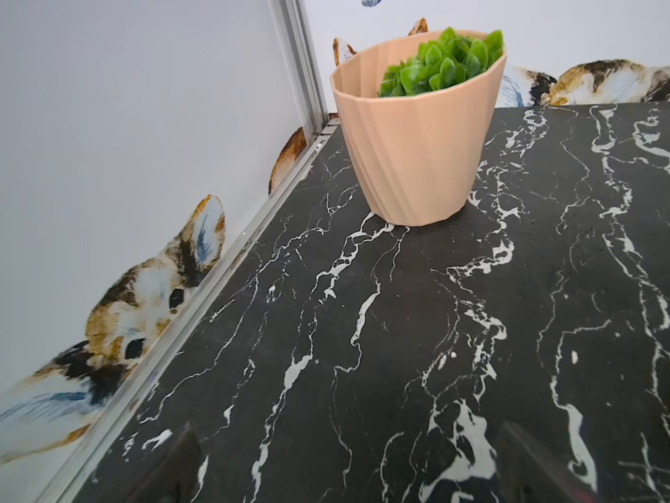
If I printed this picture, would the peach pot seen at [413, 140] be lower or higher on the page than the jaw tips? Higher
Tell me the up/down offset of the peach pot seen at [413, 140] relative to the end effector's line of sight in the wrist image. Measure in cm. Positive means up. +6.6
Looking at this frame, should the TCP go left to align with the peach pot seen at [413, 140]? No
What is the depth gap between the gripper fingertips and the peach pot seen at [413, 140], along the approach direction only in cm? 17.1
